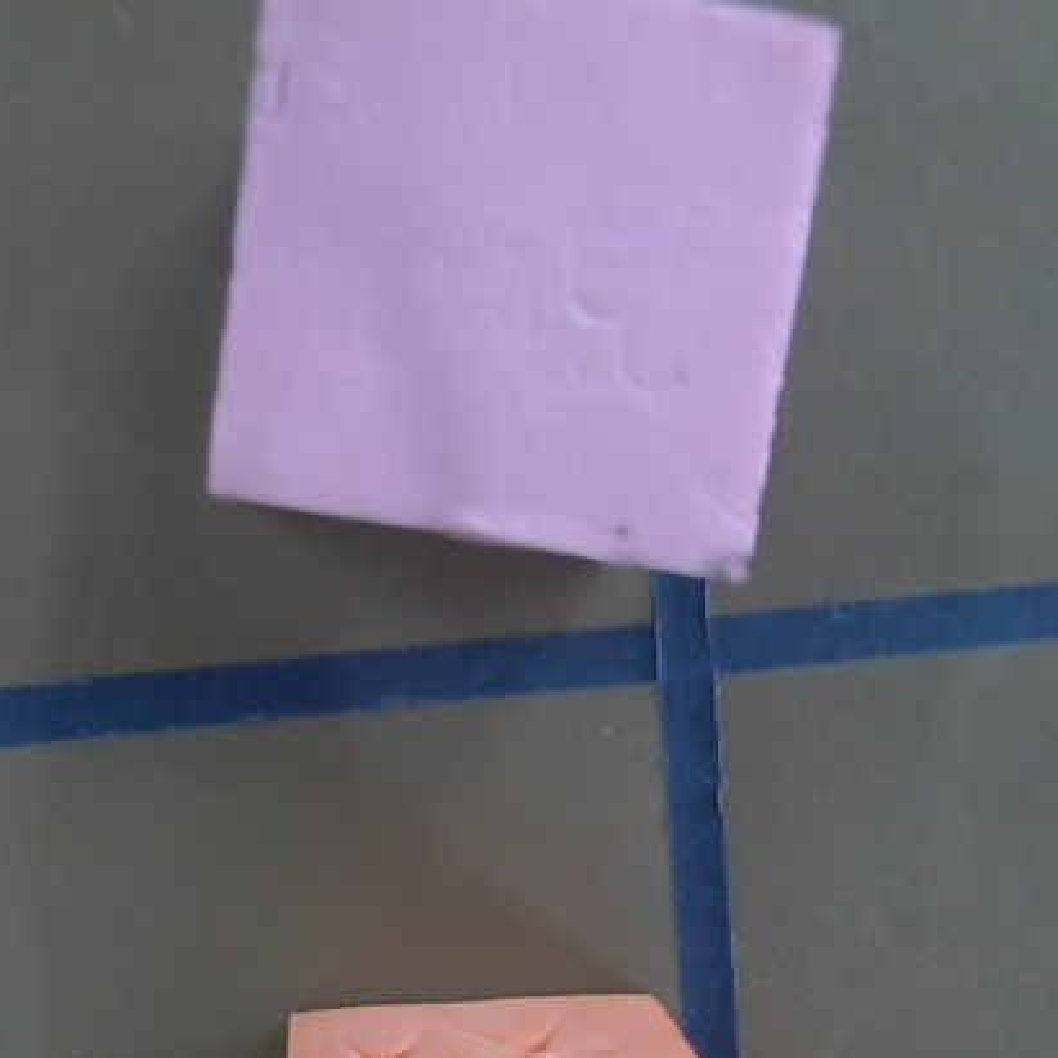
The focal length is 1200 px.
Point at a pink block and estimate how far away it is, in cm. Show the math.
Position in the image: (523, 225)
Edge pixels: (239, 216), (793, 302)
Size in pixels = sqrt((793 - 239)**2 + (302 - 216)**2) = 561 px
True size ~ 6.2 cm
Distance = focal length * true size / size in pixels = 1200 * 6.2 / 561 = 13.3 cm
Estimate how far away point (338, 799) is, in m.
0.196
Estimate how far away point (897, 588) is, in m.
0.198
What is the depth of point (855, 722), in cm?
20.0
